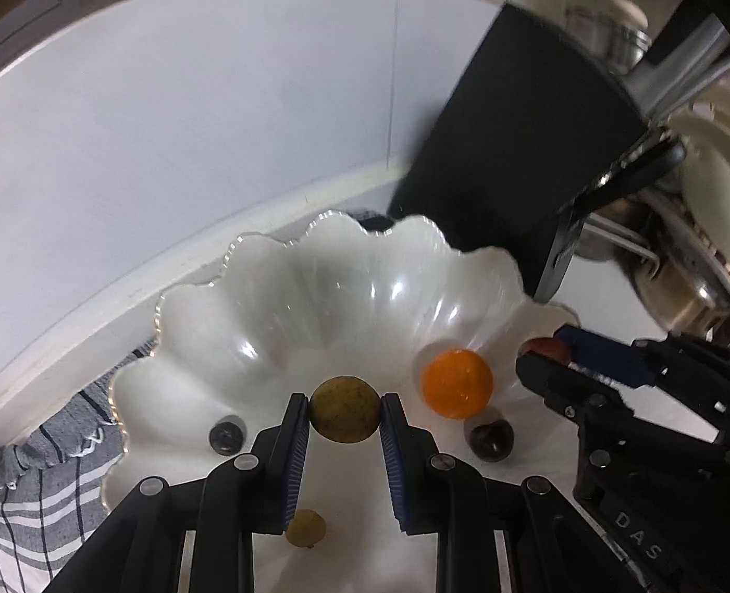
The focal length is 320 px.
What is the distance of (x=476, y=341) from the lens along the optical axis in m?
0.215

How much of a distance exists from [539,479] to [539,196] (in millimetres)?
166

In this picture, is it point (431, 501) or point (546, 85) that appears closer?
point (431, 501)

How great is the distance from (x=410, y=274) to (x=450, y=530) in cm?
18.8

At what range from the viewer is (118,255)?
18.0 cm

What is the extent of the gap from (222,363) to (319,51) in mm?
231

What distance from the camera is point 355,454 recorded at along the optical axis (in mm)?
180

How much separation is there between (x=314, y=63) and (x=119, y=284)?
0.221 meters

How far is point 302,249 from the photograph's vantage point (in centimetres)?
21.5

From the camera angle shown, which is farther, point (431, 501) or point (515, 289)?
point (515, 289)

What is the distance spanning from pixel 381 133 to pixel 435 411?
24.4 centimetres

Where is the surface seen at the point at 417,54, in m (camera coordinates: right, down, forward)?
(0.051, -0.221, 0.228)

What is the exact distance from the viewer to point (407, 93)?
0.842ft

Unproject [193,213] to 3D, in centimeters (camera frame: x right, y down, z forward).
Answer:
(-12.6, -6.4, 20.8)

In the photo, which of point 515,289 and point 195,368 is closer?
point 195,368

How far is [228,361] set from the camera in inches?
7.67

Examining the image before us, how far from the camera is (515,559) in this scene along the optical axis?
1.85 inches

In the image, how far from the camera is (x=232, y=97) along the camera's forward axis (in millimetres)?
168

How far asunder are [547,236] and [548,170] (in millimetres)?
45

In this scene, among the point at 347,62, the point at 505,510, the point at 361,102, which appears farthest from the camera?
the point at 361,102

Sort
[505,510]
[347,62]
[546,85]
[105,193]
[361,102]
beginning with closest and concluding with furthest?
[505,510]
[546,85]
[105,193]
[347,62]
[361,102]

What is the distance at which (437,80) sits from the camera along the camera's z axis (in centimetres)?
26.4

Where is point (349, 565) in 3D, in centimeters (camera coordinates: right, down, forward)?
(-0.6, 15.1, 13.4)
